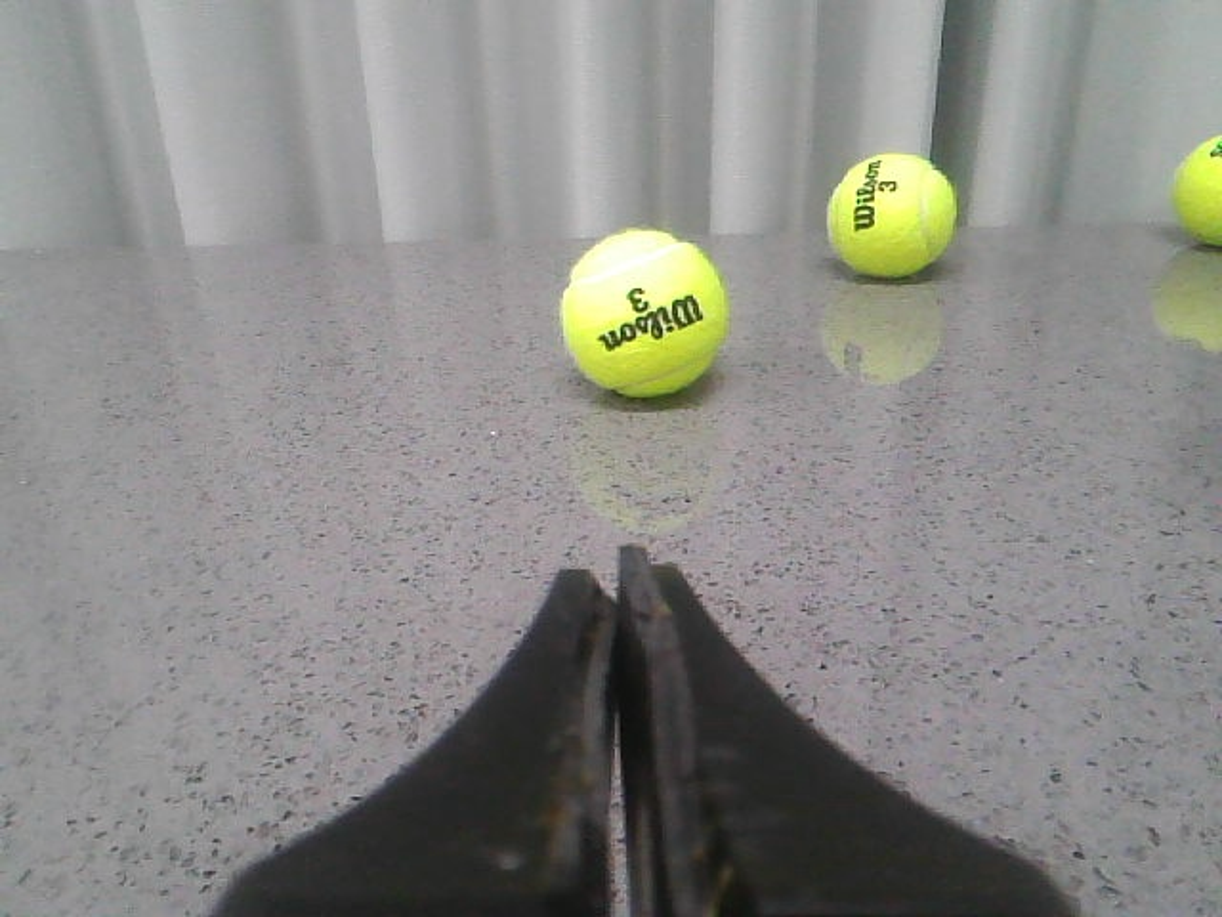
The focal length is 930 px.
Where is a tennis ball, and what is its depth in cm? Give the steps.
Pixel: (642, 306)
Edge pixels: (644, 230), (644, 396)
Span in the image = 396 - 230 = 166 px
Real span ~ 6.5 cm
Distance from the camera = focal length * real span / span in the image = 930 * 6.5 / 166 = 36.4 cm
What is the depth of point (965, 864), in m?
0.061
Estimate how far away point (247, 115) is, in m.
0.623
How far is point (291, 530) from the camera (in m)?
0.302
